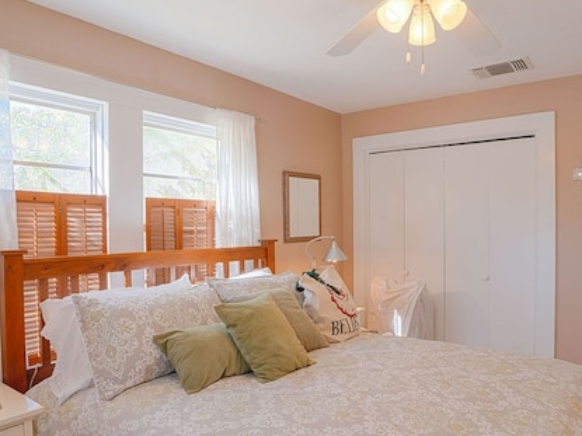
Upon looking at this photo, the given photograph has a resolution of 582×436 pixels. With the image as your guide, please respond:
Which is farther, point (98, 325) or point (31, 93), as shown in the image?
point (31, 93)

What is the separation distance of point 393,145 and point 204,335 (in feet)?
8.84

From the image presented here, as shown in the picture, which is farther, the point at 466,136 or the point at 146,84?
the point at 466,136

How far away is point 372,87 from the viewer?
3480mm

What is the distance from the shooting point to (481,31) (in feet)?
5.62

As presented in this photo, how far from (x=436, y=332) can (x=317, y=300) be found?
1733 millimetres

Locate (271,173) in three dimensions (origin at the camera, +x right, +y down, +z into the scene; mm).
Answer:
(-137, -353, 3542)

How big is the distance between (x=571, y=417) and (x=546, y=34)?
83.1 inches

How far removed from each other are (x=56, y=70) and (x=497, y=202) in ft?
10.1

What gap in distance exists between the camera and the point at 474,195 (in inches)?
138

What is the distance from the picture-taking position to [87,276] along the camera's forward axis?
2445 millimetres

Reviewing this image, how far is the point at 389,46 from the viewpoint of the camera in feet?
8.81

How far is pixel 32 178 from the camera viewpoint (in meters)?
2.35

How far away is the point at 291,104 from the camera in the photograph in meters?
3.75

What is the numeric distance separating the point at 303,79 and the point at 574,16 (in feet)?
5.91

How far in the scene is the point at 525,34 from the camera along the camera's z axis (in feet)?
7.94

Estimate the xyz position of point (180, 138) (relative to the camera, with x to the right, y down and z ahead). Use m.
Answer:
(-0.70, -0.52, 3.01)

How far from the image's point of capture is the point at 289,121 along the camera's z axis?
373 centimetres

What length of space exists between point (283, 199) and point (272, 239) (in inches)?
13.7

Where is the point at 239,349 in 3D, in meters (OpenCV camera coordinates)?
(-0.22, 0.59, 1.95)

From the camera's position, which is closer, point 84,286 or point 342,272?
point 84,286

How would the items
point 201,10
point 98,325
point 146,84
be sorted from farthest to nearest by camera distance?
point 146,84 → point 201,10 → point 98,325

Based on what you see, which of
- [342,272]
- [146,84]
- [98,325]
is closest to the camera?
[98,325]
